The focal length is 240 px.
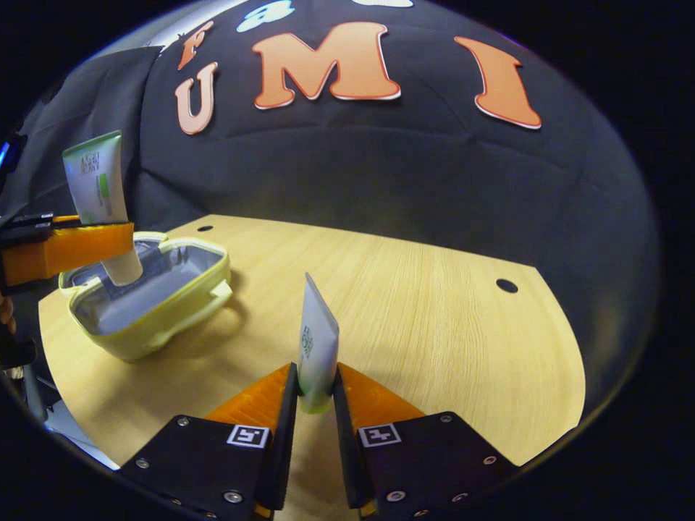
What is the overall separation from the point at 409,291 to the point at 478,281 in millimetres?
170

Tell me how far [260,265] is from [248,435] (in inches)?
17.05

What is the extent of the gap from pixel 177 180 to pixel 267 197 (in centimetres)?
45.1

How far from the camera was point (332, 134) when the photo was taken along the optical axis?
1.518 ft

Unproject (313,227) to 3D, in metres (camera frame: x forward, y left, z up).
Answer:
(0.644, 0.095, 0.106)

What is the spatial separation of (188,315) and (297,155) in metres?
0.479

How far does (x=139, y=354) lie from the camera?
18.3cm

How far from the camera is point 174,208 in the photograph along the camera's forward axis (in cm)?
73.8

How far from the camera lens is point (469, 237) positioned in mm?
519

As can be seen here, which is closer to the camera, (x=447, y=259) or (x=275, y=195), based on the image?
(x=447, y=259)

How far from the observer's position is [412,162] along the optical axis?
0.453 metres

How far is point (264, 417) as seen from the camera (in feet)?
0.241

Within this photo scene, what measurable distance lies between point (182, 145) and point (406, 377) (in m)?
0.970

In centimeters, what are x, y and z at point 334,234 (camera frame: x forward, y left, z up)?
(61.1, 3.4, 7.9)

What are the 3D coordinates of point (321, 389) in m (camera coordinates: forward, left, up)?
(0.109, 0.012, -0.080)

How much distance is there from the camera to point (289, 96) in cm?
41.6

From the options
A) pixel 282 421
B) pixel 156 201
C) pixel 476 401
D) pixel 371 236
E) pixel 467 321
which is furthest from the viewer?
pixel 156 201

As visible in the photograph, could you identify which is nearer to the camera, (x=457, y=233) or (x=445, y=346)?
(x=445, y=346)

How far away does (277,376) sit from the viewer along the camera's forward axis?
0.386ft

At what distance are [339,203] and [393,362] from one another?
44.8 centimetres

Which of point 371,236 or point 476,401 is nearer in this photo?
point 476,401

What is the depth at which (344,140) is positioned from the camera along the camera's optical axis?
0.465m

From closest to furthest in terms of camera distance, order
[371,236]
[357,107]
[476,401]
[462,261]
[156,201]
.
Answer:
[476,401] < [357,107] < [462,261] < [371,236] < [156,201]
